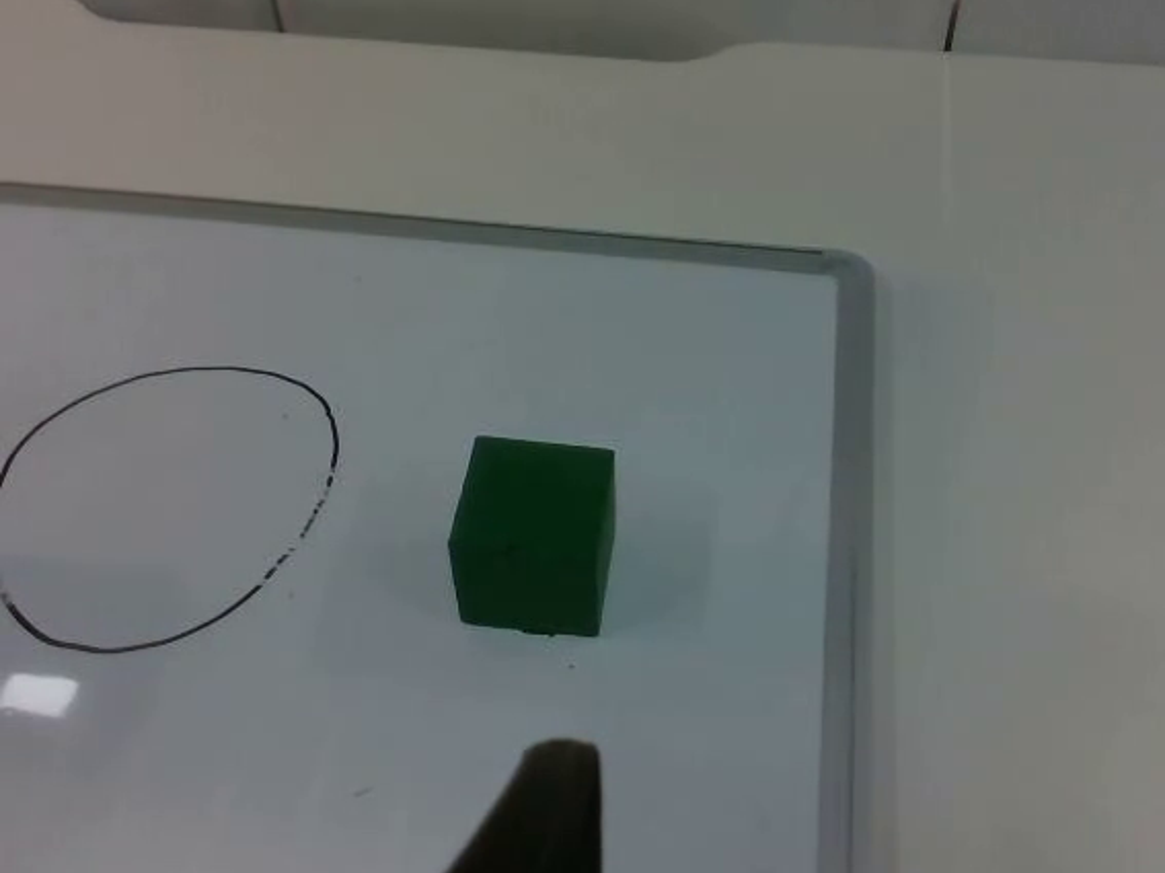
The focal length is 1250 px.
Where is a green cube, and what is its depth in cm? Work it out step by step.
Location: (531, 535)
Edge pixels: (521, 631), (541, 443)
Size in pixels = √((541 - 521)² + (631 - 443)²) = 189 px
Actual size ≈ 6.7 cm
Depth = focal length × actual size / size in pixels = 1250 × 6.7 / 189 = 44.3 cm
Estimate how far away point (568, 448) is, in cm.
43.7
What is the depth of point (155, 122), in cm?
65.7
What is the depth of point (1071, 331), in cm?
55.5
